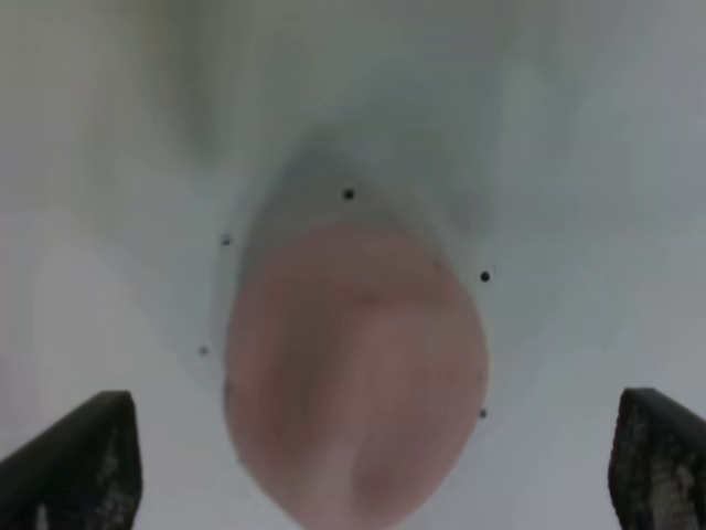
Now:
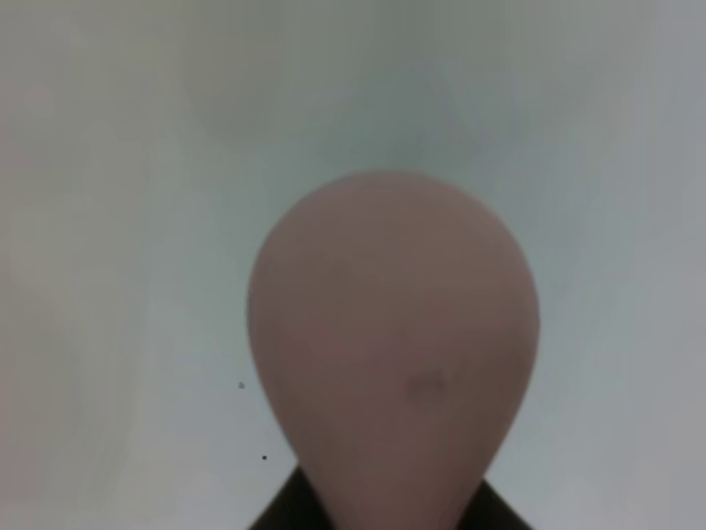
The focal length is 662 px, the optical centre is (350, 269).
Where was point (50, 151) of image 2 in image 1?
out of view
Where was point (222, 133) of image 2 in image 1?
out of view
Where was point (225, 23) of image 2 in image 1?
out of view
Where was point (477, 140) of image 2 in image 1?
out of view
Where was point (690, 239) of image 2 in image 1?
out of view
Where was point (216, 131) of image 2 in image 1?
out of view
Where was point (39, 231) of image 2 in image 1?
out of view
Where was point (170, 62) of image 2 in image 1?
out of view
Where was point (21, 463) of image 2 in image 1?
out of view
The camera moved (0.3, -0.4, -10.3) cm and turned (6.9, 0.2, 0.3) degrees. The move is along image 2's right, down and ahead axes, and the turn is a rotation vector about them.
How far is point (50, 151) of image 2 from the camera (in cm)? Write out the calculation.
In image 1: out of view, so can't triangulate
Depth by eye ≈ 27.0 cm
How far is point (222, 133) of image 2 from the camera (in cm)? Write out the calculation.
In image 1: out of view, so can't triangulate
Depth by eye ≈ 26.8 cm
